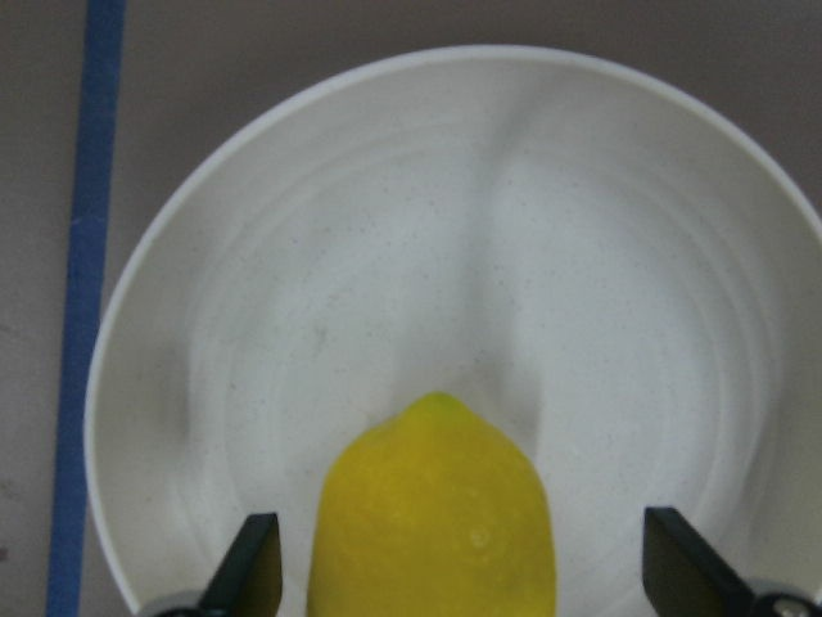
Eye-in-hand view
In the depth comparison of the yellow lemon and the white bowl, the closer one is the yellow lemon.
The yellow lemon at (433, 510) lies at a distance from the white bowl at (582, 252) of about 0.082 metres.
